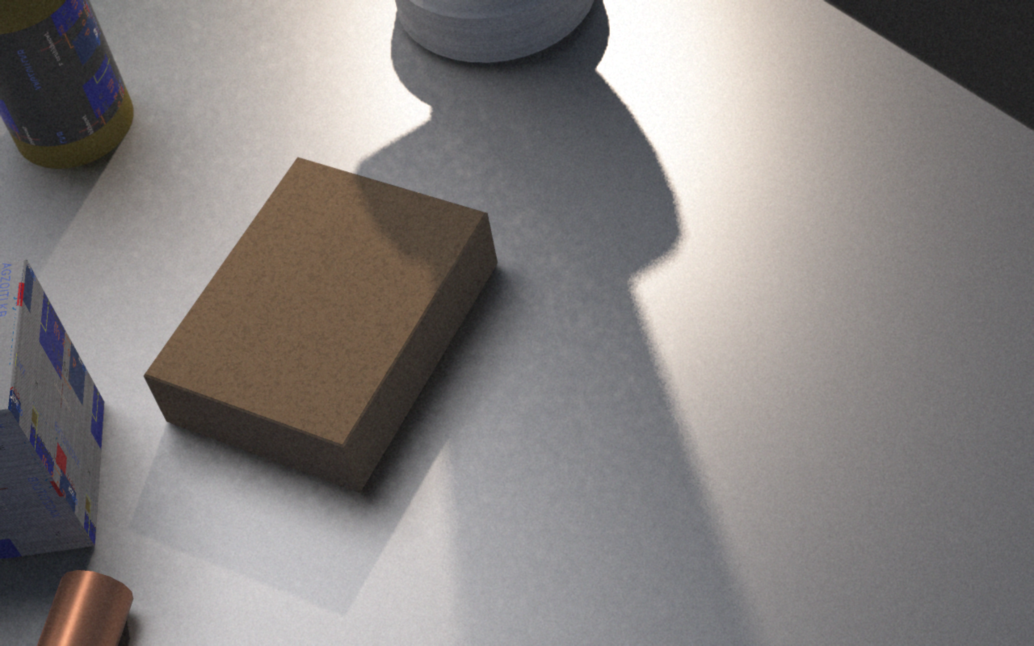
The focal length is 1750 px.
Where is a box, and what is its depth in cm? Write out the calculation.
Location: (325, 321)
Edges: (242, 449), (399, 187)
Apparent span = sqrt((399 - 242)^2 + (449 - 187)^2) = 305 px
Physical span ≈ 12.4 cm
Distance = focal length * physical span / apparent span = 1750 * 12.4 / 305 = 71.1 cm
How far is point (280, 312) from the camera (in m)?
0.683
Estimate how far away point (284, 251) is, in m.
0.701
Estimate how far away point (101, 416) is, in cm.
70.1
